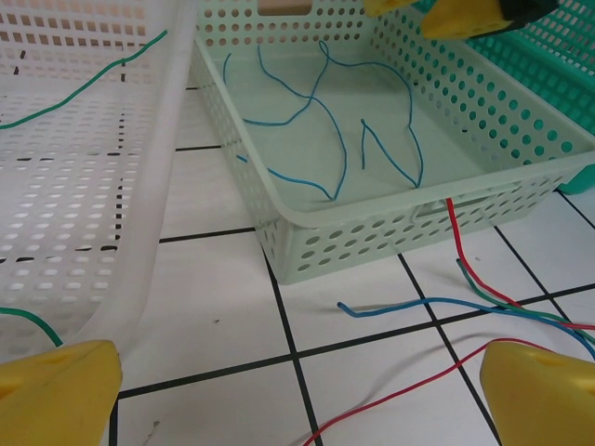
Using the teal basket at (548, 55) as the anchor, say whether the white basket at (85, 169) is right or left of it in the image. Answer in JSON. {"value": "left"}
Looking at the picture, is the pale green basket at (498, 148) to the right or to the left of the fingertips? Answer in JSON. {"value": "right"}
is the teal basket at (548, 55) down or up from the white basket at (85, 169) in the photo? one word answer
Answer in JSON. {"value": "up"}
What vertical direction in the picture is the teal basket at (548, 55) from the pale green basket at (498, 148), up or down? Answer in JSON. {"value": "up"}
